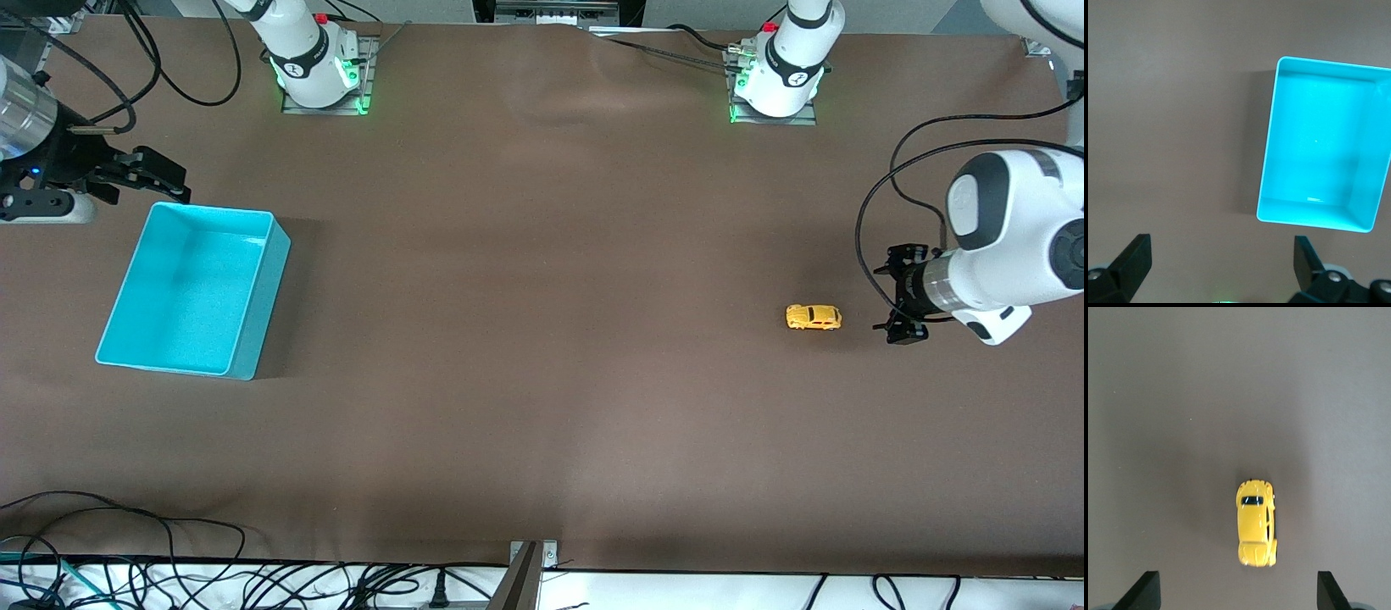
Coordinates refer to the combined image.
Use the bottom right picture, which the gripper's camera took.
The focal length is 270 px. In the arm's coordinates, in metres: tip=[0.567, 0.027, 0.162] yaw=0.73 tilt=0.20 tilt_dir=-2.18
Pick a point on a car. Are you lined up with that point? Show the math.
Car: pixel (1256, 532)
Going straight down, the gripper lands at: (1273, 510)
Offset right in the picture ≈ -0.015 m
Offset up in the picture ≈ -0.020 m
Picture right, in the arm's axes = (cos(yaw), sin(yaw)) = (cos(0.73), sin(0.73)) = (0.745, 0.667)
Picture up, in the arm's axes = (-sin(yaw), cos(yaw)) = (-0.667, 0.745)
Move = offset right × picture right + offset up × picture up = -0.015 × (0.745, 0.667) + (-0.020) × (-0.667, 0.745) = (0.002, -0.025) m
New position = tip + move = (0.567, 0.027) + (0.002, -0.025) = (0.569, 0.002) m
Length of the move = √(0.002² + (-0.025)²) = 0.025 m
Lined up (within 0.02 m)? 0.025 ≥ 0.02, so no
